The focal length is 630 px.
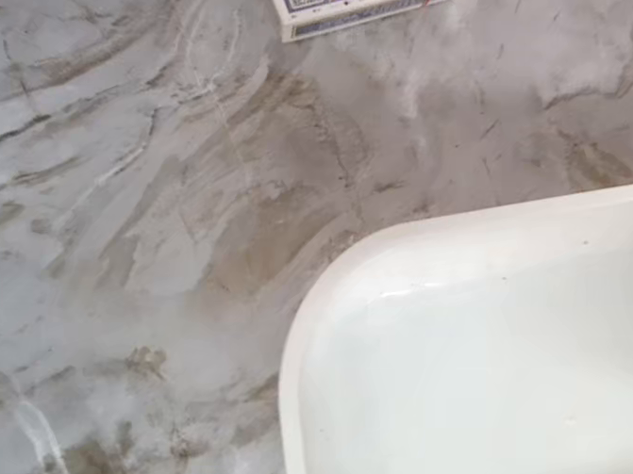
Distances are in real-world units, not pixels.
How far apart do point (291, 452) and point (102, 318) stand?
97 mm

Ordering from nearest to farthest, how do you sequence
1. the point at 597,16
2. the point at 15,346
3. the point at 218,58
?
1. the point at 15,346
2. the point at 218,58
3. the point at 597,16

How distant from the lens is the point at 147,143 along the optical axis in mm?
263

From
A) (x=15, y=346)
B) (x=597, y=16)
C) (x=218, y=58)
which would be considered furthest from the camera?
(x=597, y=16)

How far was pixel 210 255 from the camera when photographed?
25.9cm

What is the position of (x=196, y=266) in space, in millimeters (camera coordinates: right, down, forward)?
(-43, 10, 258)

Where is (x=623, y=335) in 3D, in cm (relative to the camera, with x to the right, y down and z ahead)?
(13.6, 4.1, 26.3)

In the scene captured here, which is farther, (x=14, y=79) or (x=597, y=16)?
(x=597, y=16)

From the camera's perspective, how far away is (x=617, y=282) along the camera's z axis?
26.5cm

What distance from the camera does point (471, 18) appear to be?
0.284 meters

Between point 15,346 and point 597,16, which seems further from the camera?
point 597,16

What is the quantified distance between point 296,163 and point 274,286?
48mm

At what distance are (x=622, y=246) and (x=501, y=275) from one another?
2.34 inches

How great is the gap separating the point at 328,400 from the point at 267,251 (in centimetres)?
5.9

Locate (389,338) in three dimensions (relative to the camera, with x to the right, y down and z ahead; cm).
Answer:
(3.1, 3.8, 25.5)

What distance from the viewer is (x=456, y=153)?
27.3 cm

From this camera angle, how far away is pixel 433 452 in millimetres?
250

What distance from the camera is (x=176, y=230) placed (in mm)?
260

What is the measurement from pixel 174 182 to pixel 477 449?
155 millimetres

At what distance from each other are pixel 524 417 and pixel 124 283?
16.4cm

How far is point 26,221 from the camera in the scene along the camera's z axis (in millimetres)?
256

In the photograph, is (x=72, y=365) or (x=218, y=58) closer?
(x=72, y=365)

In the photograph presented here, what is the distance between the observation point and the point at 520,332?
0.260 m
